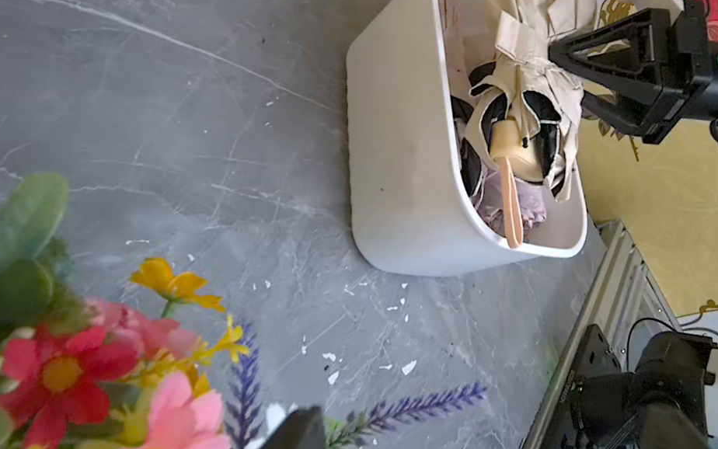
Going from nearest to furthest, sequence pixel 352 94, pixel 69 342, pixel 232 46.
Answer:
pixel 69 342 < pixel 232 46 < pixel 352 94

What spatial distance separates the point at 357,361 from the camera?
1.369 ft

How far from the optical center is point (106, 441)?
6.14 inches

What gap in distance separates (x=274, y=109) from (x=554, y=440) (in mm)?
387

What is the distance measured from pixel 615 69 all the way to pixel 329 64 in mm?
256

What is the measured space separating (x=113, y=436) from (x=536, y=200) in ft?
1.101

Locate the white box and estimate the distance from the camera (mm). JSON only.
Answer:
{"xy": [403, 176], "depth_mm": 374}

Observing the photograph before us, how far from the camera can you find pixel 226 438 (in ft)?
0.526

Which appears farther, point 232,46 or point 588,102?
point 232,46

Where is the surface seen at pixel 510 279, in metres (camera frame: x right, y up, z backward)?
(0.165, -0.054, -0.553)

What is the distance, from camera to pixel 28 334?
0.158m

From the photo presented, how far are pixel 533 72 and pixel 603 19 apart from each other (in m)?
0.082

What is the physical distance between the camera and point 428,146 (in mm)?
350

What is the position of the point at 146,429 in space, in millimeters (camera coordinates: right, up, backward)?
(-49, -45, -150)

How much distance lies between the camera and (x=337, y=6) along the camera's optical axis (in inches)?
19.87

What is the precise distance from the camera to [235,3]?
435 millimetres

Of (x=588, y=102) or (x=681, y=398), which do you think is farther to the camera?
(x=681, y=398)

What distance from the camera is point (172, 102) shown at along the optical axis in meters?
0.383

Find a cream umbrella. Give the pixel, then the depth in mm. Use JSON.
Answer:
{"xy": [522, 32], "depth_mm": 352}
